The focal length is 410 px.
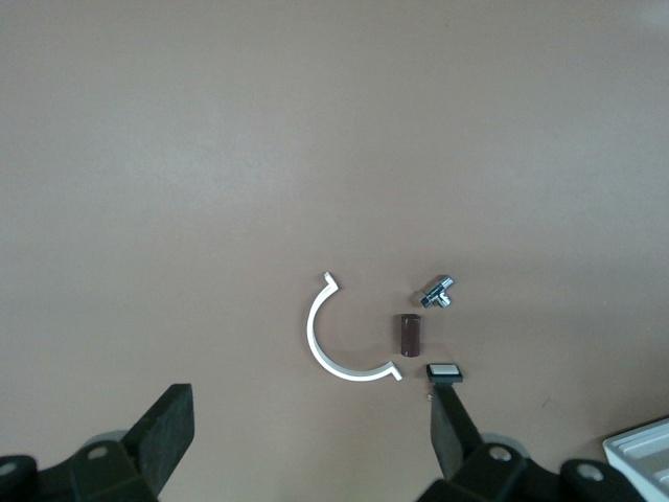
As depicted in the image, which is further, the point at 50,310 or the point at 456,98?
the point at 50,310

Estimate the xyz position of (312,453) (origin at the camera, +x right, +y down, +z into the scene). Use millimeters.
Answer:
(-42, 326, 665)

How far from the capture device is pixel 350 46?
587 mm

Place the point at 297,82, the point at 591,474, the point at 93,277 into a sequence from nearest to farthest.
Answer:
the point at 591,474 < the point at 297,82 < the point at 93,277

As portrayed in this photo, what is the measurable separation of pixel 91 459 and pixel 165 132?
1.904 feet

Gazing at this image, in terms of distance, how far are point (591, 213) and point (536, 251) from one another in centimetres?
9.9

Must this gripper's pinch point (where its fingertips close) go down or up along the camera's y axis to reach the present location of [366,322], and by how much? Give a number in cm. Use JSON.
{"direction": "down", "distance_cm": 4.3}

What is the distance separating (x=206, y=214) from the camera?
0.618 m

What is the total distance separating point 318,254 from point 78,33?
476 mm

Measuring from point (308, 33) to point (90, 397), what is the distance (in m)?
0.666

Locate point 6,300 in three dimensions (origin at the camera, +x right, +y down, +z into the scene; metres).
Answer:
(-0.524, 0.071, 0.636)

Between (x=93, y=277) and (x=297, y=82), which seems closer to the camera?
(x=297, y=82)

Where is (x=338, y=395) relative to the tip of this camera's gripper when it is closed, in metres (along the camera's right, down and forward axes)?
(0.011, 0.164, 0.488)

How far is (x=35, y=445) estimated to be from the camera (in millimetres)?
666

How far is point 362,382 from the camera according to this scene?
649 millimetres

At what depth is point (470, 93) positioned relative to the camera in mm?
594

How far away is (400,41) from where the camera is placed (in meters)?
0.585

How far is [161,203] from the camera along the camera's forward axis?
2.021 feet

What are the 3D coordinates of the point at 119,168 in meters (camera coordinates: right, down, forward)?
(-0.331, -0.131, 0.610)

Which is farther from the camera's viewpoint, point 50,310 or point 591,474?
point 50,310

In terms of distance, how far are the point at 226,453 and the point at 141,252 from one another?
355mm

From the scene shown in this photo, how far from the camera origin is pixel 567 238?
0.620m

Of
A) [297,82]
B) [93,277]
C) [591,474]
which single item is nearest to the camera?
[591,474]

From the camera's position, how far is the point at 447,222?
0.618 meters

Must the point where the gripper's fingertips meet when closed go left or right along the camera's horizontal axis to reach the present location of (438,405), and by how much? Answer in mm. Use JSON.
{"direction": "right", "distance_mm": 46}

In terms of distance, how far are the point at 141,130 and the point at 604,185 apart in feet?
2.308

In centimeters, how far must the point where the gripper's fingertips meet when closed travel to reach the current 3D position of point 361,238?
46.8
